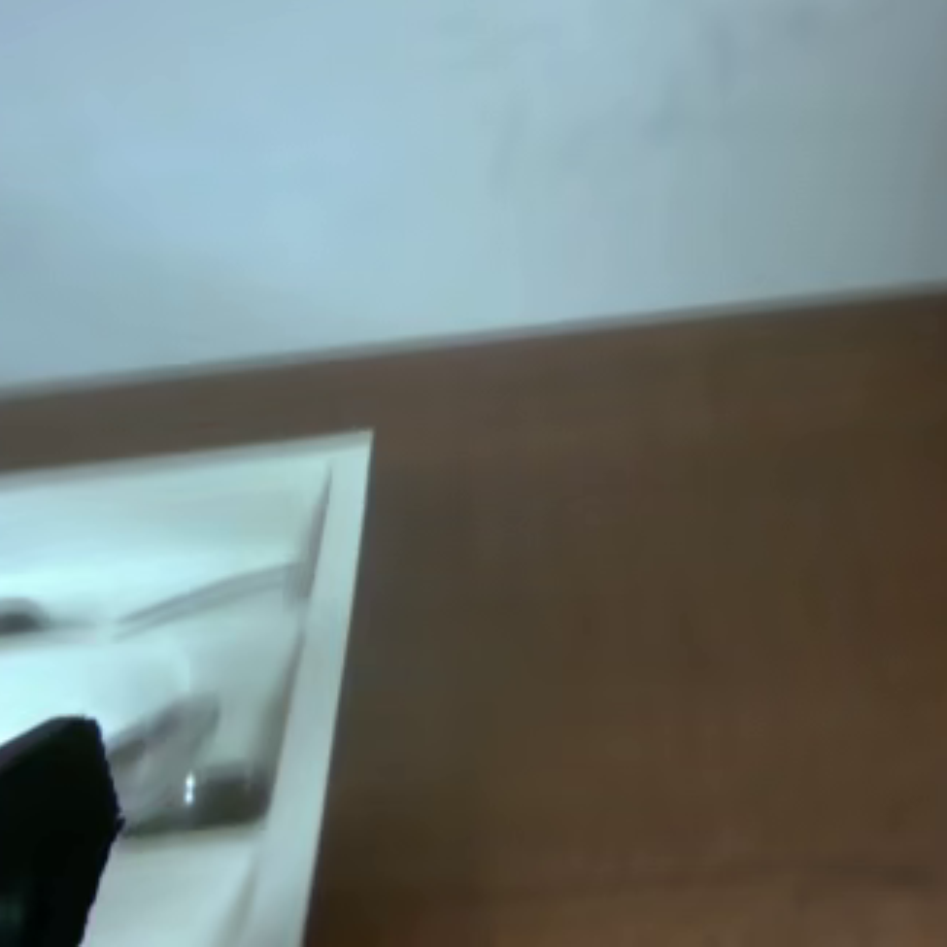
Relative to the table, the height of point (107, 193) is 119 millimetres.
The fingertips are 237 millimetres off the table.
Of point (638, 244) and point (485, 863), point (638, 244) is higher.
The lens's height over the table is 320 millimetres.
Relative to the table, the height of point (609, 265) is 32 millimetres.
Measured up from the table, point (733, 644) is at 0 millimetres.
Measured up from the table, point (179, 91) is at 176 millimetres.
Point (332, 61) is 182 millimetres above the table.
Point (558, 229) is 62 millimetres above the table.
